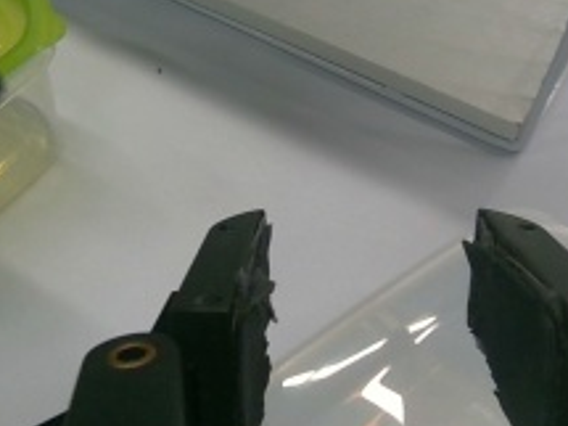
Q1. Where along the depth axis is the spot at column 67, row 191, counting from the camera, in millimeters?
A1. 233 mm.

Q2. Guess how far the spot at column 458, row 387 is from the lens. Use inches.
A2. 7.2 in.

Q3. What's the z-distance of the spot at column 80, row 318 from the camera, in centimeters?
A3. 20.2 cm.

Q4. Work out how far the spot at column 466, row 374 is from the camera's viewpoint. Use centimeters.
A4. 18.6 cm.

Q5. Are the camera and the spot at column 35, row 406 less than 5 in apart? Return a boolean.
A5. False

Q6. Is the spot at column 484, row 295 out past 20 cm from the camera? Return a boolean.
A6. False

